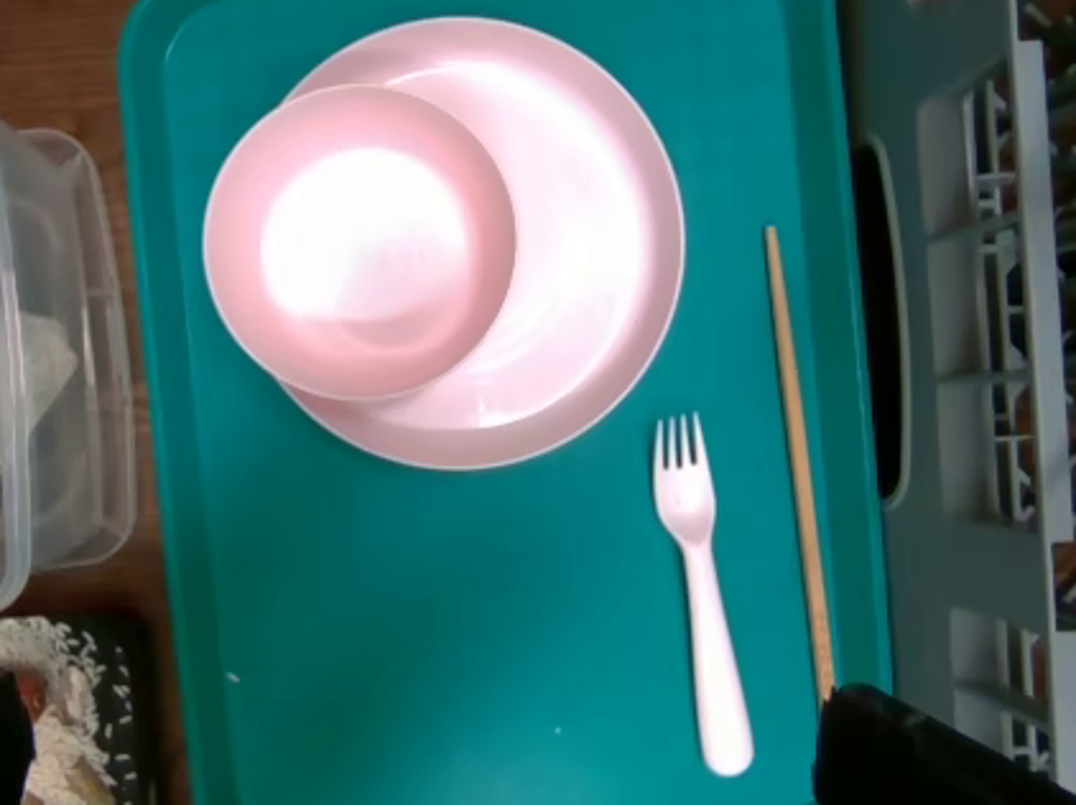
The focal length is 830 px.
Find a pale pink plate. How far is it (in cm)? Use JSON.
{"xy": [590, 243], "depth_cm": 35.6}
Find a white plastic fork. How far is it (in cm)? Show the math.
Location: (705, 597)
Opposite edges: (671, 417), (731, 774)
Apparent span = sqrt((731 - 671)^2 + (774 - 417)^2) = 362 px
Real span ≈ 15.8 cm
Depth = focal length * real span / apparent span = 830 * 15.8 / 362 = 36.2 cm
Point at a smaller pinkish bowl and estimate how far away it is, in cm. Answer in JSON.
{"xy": [360, 238], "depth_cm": 35.8}
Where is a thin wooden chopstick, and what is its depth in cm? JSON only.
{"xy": [799, 447], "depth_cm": 35.6}
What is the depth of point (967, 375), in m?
0.296
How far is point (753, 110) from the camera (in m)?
0.358
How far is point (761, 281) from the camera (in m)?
0.360
